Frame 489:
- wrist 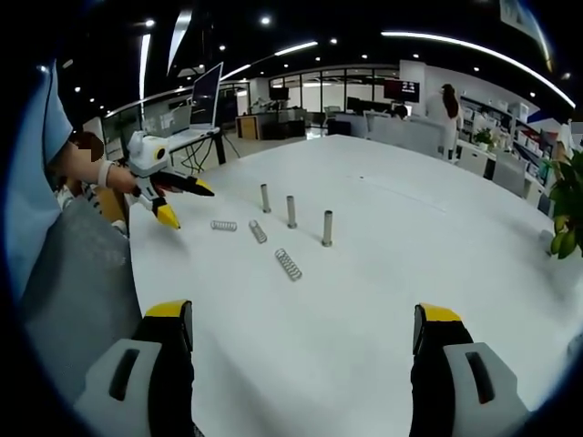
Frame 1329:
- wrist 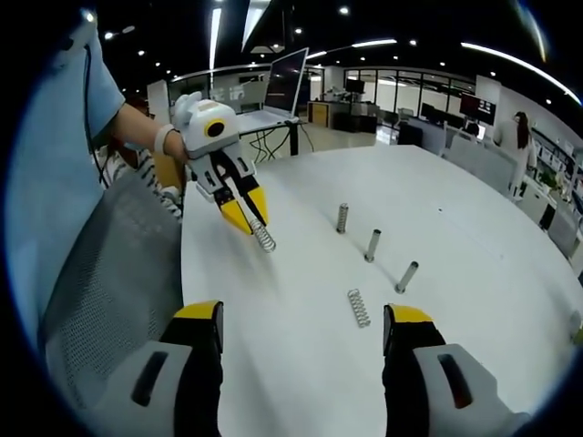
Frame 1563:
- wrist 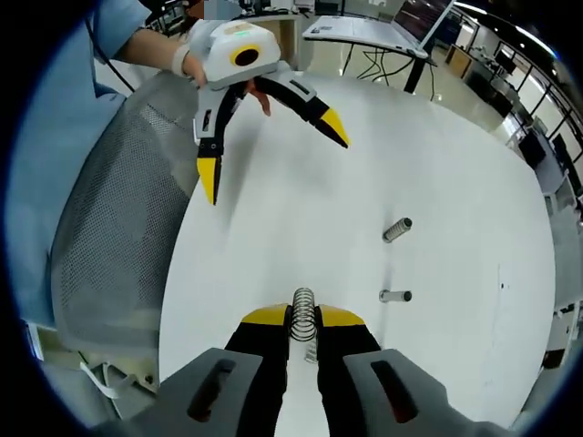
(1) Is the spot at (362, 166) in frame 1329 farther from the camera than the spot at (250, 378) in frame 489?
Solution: yes
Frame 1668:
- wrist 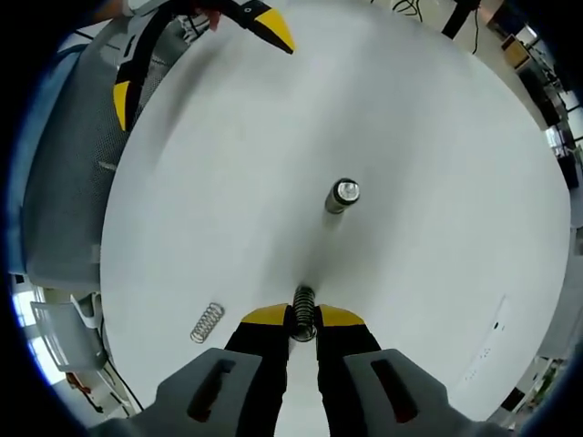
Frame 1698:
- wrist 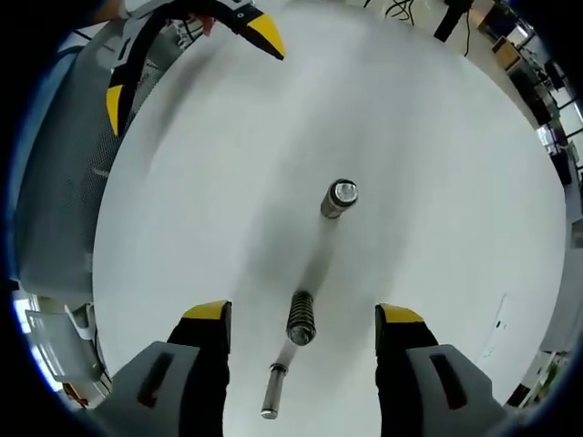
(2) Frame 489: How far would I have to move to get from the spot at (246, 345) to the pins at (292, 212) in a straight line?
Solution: ~22 cm
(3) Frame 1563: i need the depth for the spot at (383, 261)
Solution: ~23 cm
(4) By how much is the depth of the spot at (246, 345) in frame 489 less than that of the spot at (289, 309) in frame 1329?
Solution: 6 cm
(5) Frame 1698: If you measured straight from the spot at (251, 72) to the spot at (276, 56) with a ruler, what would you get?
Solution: ~6 cm
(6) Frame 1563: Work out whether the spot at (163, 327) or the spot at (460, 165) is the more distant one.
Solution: the spot at (460, 165)
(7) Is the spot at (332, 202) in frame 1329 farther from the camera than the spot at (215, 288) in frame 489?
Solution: yes
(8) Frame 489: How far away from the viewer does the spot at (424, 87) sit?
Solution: ~281 cm
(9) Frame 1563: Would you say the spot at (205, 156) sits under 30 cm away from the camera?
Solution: yes
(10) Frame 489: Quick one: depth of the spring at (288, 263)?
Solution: ~26 cm
